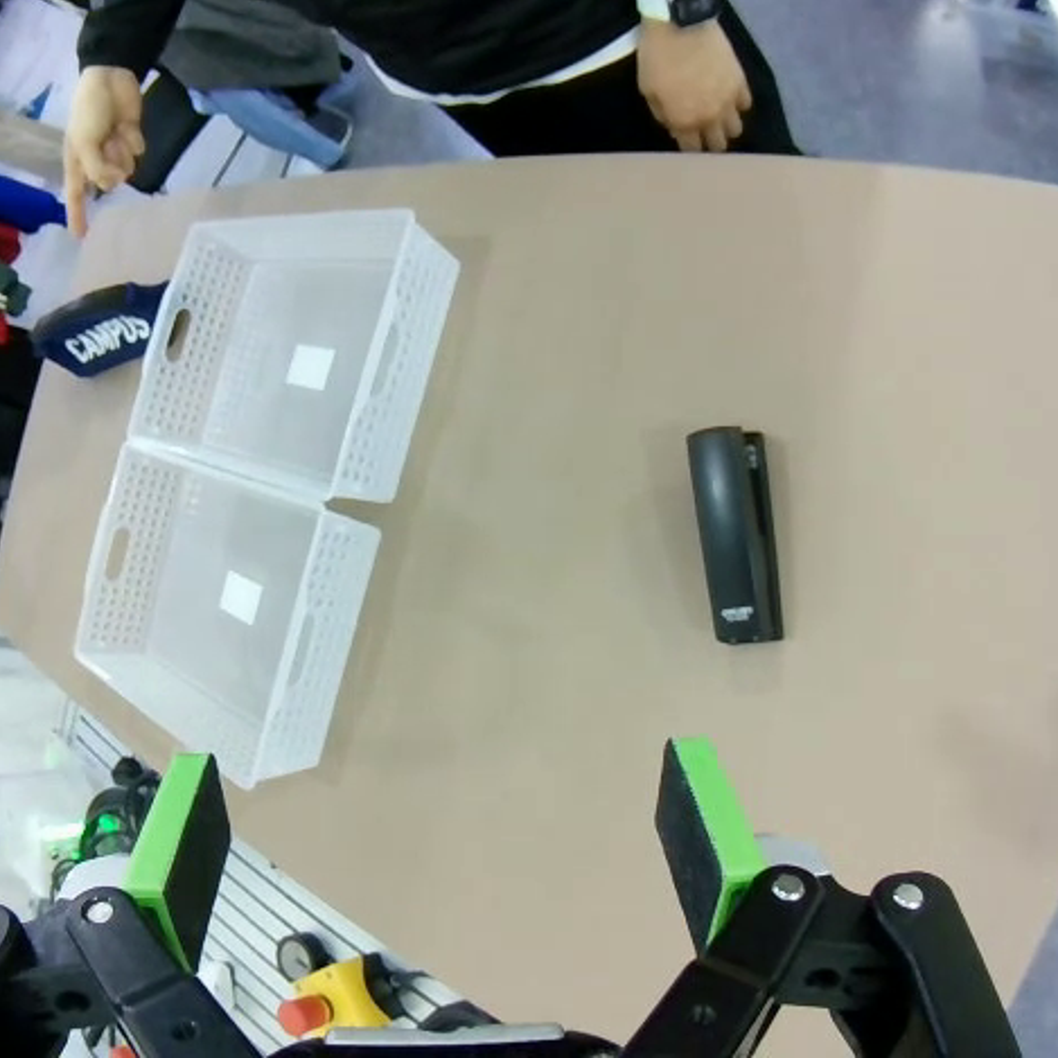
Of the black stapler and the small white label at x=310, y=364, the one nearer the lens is the black stapler.
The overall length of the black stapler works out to 11 centimetres.
